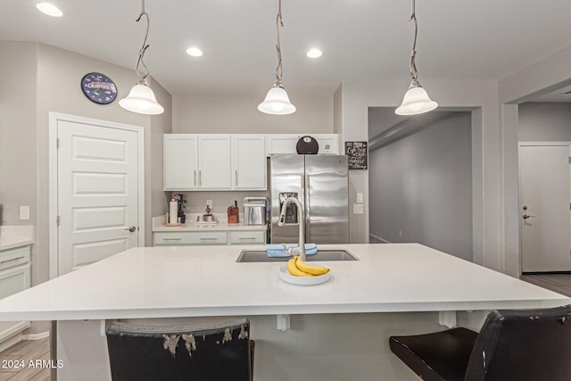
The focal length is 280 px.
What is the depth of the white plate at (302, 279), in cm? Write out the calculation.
Endpoints: (279, 270), (331, 278)
Physical span ≈ 24.1 cm
Apparent span = √((331 − 279)² + (278 − 270)²) = 53 px
Depth = focal length × physical span ÷ apparent span = 280 × 24.1 ÷ 53 = 127.3 cm
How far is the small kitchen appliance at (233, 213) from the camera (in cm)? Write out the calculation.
Endpoints: (235, 200), (235, 223)
Physical span ≈ 32.5 cm
Apparent span = 223 − 200 = 23 px
Depth = focal length × physical span ÷ apparent span = 280 × 32.5 ÷ 23 = 395.7 cm
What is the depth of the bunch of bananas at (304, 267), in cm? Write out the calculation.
Endpoints: (289, 259), (325, 274)
Physical span ≈ 18.4 cm
Apparent span = √((325 − 289)² + (274 − 259)²) = 39 px
Depth = focal length × physical span ÷ apparent span = 280 × 18.4 ÷ 39 = 132.1 cm
